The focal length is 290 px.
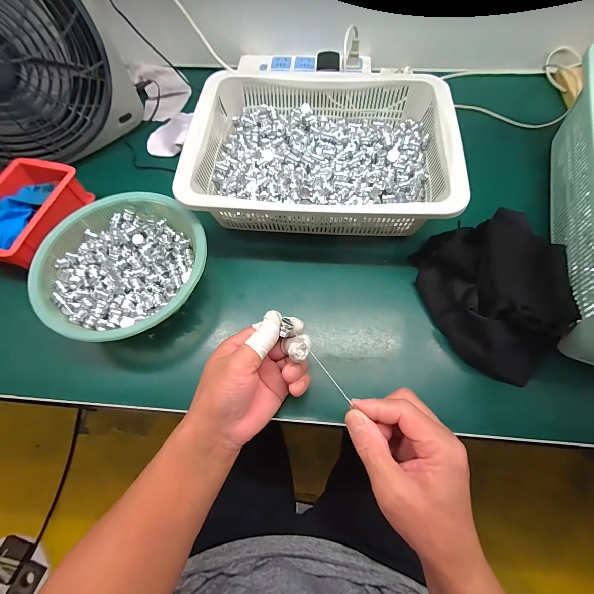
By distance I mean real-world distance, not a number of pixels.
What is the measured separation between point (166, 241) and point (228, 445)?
0.263 metres

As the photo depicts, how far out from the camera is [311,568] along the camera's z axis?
0.386 meters

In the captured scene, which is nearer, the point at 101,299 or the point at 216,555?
the point at 101,299

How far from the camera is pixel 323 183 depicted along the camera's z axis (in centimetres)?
36.9

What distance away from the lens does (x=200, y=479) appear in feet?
0.834

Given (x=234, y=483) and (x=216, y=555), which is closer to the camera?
(x=216, y=555)

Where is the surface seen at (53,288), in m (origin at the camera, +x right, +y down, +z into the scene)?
(-0.273, -0.009, 0.330)

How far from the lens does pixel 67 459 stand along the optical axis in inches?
41.29

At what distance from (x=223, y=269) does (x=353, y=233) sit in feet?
0.597

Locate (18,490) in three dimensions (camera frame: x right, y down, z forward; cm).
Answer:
(-97.6, 68.0, 103.1)

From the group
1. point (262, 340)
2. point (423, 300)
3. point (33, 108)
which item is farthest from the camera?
point (33, 108)

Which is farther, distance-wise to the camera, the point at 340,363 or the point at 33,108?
the point at 33,108

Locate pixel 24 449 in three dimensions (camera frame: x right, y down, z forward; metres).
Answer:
(-1.021, 0.570, 1.101)

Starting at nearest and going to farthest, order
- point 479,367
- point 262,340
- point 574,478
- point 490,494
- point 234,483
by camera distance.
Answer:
point 262,340 → point 479,367 → point 234,483 → point 574,478 → point 490,494

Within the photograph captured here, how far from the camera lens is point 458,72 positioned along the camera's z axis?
21.54 inches

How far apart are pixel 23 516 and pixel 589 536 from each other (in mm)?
1829

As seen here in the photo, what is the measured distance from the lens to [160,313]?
300 mm

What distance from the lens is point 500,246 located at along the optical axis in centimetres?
31.6

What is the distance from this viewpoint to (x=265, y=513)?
1.629 ft

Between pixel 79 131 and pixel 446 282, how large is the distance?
0.585 m

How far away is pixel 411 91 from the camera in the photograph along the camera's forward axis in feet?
1.374

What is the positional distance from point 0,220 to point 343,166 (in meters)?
0.443

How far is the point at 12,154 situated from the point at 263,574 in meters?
0.661
